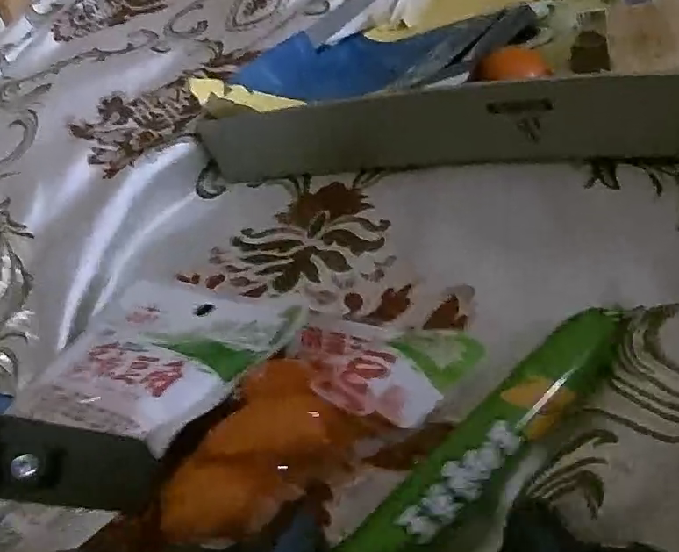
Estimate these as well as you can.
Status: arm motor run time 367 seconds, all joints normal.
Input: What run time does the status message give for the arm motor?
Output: The arm motor run time is 367 seconds.
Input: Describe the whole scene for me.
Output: Several packaged items lie on a pale, shiny cloth with a dark floral pattern. In front there are white packaging with red lettering, something orange and a long green pack. Behind them is a grey open box holding a jumble of blue, yellow and orange things.
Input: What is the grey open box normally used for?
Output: Holding and storing things
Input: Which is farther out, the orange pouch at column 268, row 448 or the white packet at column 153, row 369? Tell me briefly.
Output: Looks like the white packet.
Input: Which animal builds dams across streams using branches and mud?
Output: The beaver
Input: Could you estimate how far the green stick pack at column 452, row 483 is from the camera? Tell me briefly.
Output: 145 mm, roughly.
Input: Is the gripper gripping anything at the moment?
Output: The gripper does not appear to be holding anything.
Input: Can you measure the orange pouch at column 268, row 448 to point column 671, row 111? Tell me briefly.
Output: About 164 mm, straight-line.
